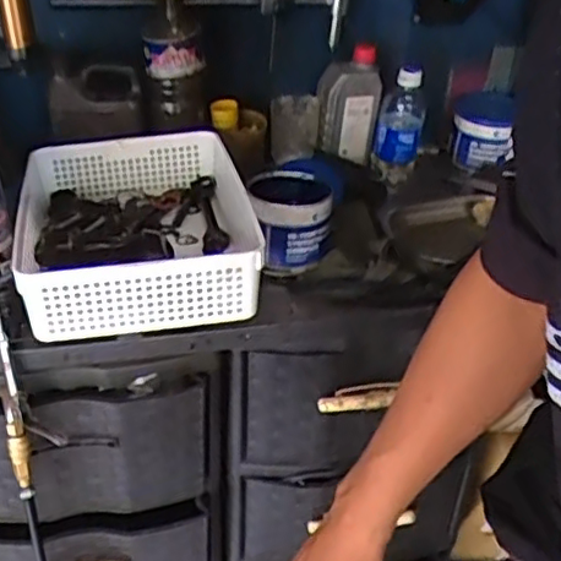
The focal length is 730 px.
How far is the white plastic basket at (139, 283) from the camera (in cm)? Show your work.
Opposite edges: (13, 242), (265, 242)
Physical size ~ 29.2 cm
Size in the image = 265 - 13 = 252 px
Distance = focal length * physical size / size in the image = 730 * 29.2 / 252 = 84.6 cm
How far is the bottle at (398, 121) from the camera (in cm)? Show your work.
Opposite edges: (414, 64), (391, 165)
Physical size ~ 14.7 cm
Size in the image = sqrt((414 - 391)**2 + (165 - 64)**2) = 104 px
Distance = focal length * physical size / size in the image = 730 * 14.7 / 104 = 103.2 cm
